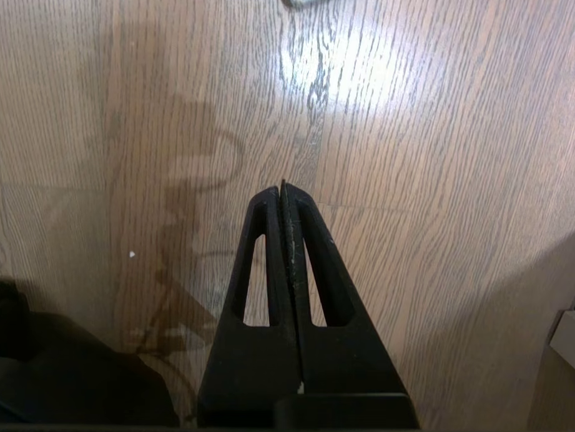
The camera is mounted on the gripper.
<question>Which of the spot at [543, 232] and the spot at [288, 115] is the camera farther from?</question>
<answer>the spot at [543, 232]</answer>
<question>Does the spot at [534, 292] or the spot at [528, 101] sit farther from the camera?</question>
<answer>the spot at [534, 292]</answer>
<question>From this vantage point, how far off is the spot at [101, 145]?</question>
<answer>45 centimeters</answer>
<question>In this picture, how far from the camera is the spot at [379, 137]?</question>
<answer>48 centimeters</answer>
<question>Give me the range from the camera to the spot at [388, 90].</question>
<answer>46 centimeters</answer>
